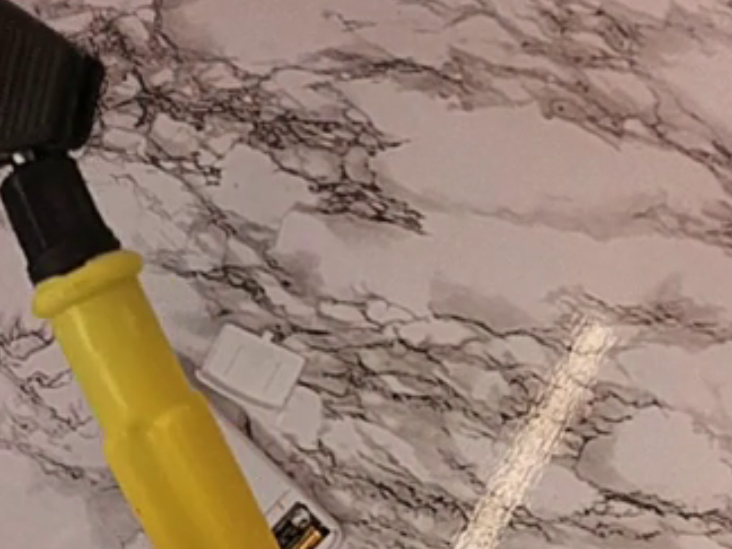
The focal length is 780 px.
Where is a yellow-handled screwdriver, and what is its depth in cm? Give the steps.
Pixel: (177, 473)
Edge pixels: (107, 455), (209, 405)
Apparent size = √((209 − 107)² + (455 − 405)²) = 114 px
True size ≈ 1.8 cm
Distance from the camera = focal length × true size / apparent size = 780 × 1.8 / 114 = 12.3 cm
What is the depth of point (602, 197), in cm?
38.8
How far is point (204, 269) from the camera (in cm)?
42.5
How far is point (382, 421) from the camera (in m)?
0.38
